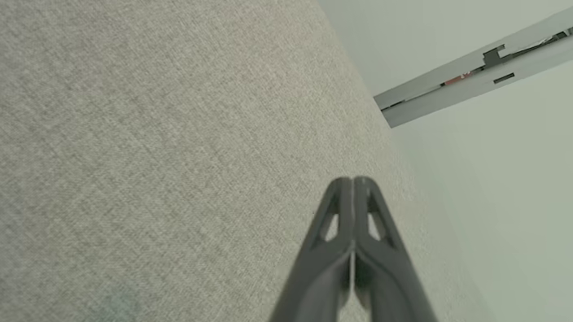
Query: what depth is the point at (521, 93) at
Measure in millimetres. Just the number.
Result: 639
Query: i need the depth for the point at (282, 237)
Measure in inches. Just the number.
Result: 8.7
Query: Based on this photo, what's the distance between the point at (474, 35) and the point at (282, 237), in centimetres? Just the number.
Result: 55.6
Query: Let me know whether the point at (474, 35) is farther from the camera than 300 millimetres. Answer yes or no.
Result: yes
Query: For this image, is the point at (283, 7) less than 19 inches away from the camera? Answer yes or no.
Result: yes
